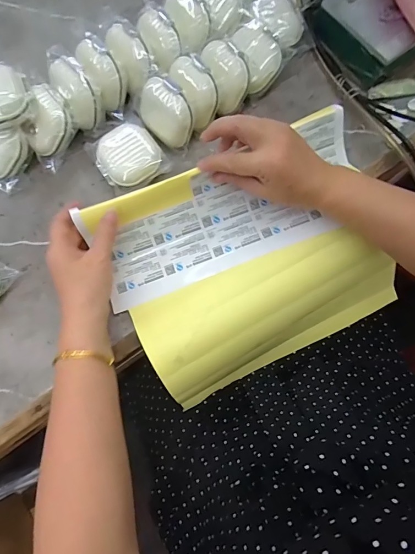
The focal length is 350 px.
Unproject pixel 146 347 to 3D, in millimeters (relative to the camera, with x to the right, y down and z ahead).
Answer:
(-64, 75, 373)

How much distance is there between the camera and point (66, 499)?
0.273 meters

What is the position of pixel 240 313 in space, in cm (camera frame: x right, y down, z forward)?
(3.7, 4.0, 39.3)

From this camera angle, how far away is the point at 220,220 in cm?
42.1

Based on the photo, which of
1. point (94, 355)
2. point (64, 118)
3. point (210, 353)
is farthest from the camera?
point (64, 118)

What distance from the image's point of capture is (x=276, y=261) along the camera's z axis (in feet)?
1.310

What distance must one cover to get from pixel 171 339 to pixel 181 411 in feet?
0.412

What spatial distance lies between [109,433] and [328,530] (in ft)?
0.634

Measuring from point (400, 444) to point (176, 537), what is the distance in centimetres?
26.3

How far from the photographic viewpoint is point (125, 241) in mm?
412

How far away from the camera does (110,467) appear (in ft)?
0.979

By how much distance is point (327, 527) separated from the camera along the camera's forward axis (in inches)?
7.69

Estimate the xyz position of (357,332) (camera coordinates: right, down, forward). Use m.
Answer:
(0.200, 0.074, 0.472)

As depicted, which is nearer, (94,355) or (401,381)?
(94,355)

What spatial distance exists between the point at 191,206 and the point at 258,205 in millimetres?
81

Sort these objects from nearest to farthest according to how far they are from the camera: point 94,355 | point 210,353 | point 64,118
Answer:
point 94,355, point 210,353, point 64,118

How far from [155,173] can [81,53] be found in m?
0.166

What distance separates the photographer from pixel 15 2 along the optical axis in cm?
51.6

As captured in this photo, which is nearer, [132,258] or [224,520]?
[224,520]

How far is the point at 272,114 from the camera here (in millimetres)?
475

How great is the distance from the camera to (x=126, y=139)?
42.1cm

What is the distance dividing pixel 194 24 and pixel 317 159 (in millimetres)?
247
